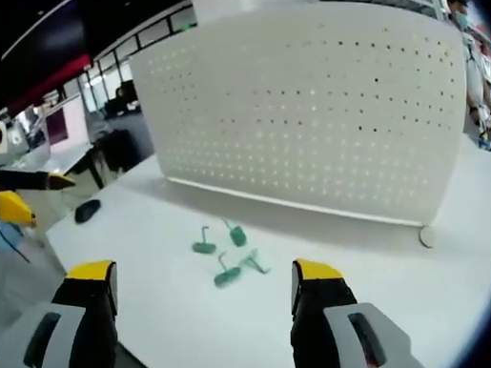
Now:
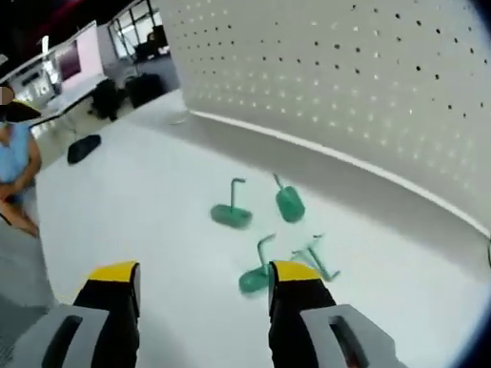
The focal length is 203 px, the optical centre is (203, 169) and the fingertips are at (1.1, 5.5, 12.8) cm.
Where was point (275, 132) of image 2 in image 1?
[235, 192]
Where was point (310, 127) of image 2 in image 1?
[266, 184]
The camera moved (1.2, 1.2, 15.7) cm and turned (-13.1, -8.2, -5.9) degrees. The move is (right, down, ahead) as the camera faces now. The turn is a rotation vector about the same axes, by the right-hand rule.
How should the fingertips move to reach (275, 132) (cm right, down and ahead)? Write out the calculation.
Same point in image 1: (235, 192)
Lens distortion: too large to triangulate
Depth: about 30.5 cm
Right of the camera: about 11.3 cm
Down from the camera: about -5.8 cm
From the fingertips = (right, down, depth) - fingertips = (11.3, -5.8, 30.5) - (1.1, 5.5, 12.8) = (10.2, -11.3, 17.7) cm
Between the fingers? no
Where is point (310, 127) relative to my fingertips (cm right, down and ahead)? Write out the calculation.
Same point in image 1: (266, 184)
Lens distortion: too large to triangulate
Depth: about 25.1 cm
Right of the camera: about 14.9 cm
Down from the camera: about -5.9 cm
From the fingertips = (right, down, depth) - fingertips = (14.9, -5.9, 25.1) - (1.1, 5.5, 12.8) = (13.8, -11.4, 12.3) cm
Between the fingers? no
